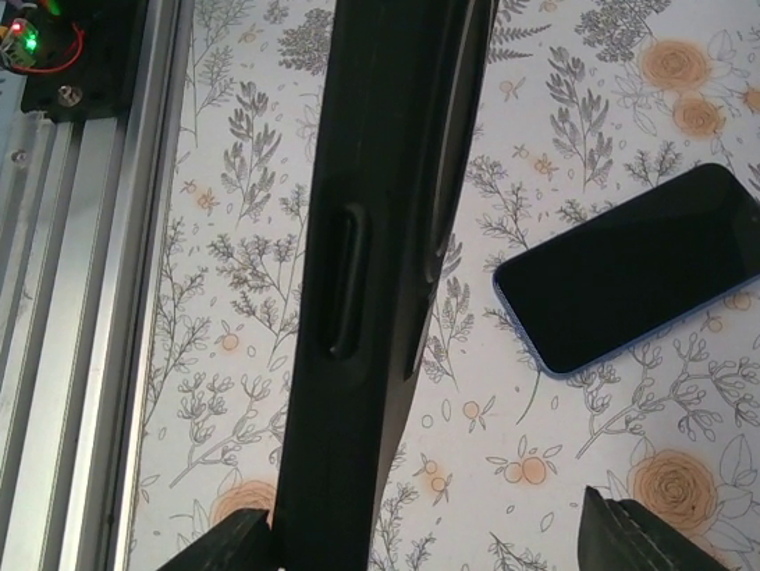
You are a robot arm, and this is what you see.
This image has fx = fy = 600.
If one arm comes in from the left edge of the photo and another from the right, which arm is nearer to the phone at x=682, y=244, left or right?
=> Right
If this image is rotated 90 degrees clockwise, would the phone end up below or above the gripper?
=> Below
